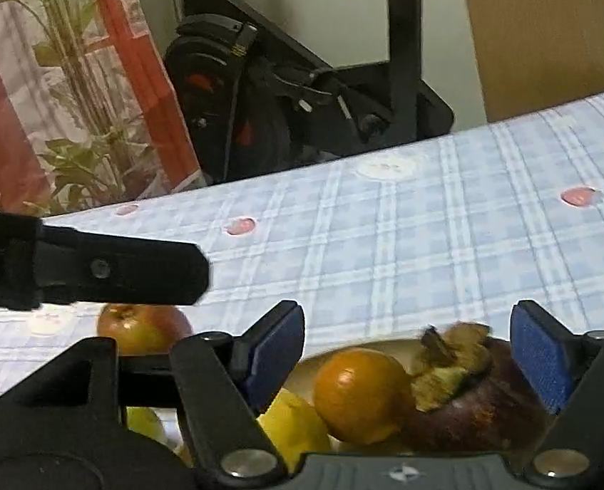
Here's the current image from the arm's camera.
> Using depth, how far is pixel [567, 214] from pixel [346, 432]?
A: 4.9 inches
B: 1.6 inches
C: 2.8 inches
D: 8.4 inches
D: 8.4 inches
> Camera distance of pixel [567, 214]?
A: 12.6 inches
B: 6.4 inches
A: 12.6 inches
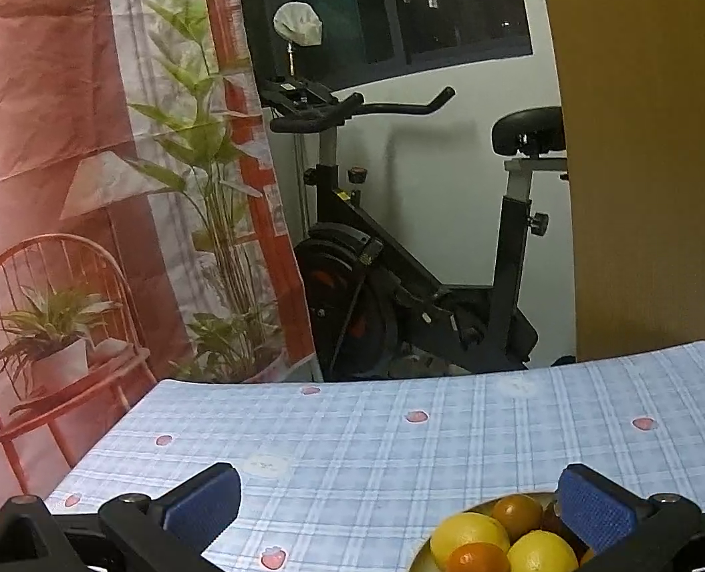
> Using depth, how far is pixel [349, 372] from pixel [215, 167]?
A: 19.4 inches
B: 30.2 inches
B: 30.2 inches
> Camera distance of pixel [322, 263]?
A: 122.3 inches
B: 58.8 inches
B: 58.8 inches
